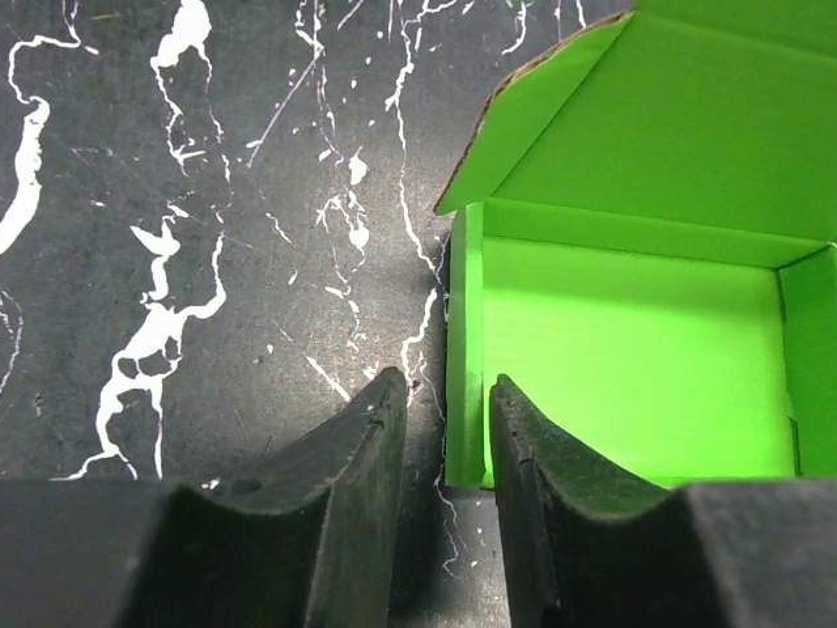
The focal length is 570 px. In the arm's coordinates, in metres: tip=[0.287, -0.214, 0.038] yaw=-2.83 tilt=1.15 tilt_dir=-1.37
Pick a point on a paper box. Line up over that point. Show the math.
Paper box: at (731, 134)
Going straight down, the gripper lands at: (438, 390)
Error right in the picture ≈ 0.051 m
Error up in the picture ≈ 0.050 m
Picture right, in the arm's axes = (cos(yaw), sin(yaw)) = (cos(-2.83), sin(-2.83)) = (-0.952, -0.307)
Picture up, in the arm's axes = (-sin(yaw), cos(yaw)) = (0.307, -0.952)
Move = error right × picture right + error up × picture up = 0.051 × (-0.952, -0.307) + 0.050 × (0.307, -0.952) = (-0.033, -0.063) m
Target = tip + move = (0.287, -0.214) + (-0.033, -0.063) = (0.254, -0.277) m
Distance to move = √((-0.033)² + (-0.063)²) = 0.071 m
Lined up before moving (within 0.02 m)? 0.071 ≥ 0.02, so no
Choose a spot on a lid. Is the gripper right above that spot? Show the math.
Lid: at (808, 121)
Going straight down, the gripper lands at: (438, 390)
Error right in the picture ≈ 0.063 m
Error up in the picture ≈ 0.050 m
Picture right, in the arm's axes = (cos(yaw), sin(yaw)) = (cos(-2.83), sin(-2.83)) = (-0.952, -0.307)
Picture up, in the arm's axes = (-sin(yaw), cos(yaw)) = (0.307, -0.952)
Move = error right × picture right + error up × picture up = 0.063 × (-0.952, -0.307) + 0.050 × (0.307, -0.952) = (-0.045, -0.067) m
Target = tip + move = (0.287, -0.214) + (-0.045, -0.067) = (0.242, -0.281) m
Distance to move = √((-0.045)² + (-0.067)²) = 0.081 m
Lined up (within 0.02 m)? 0.081 ≥ 0.02, so no
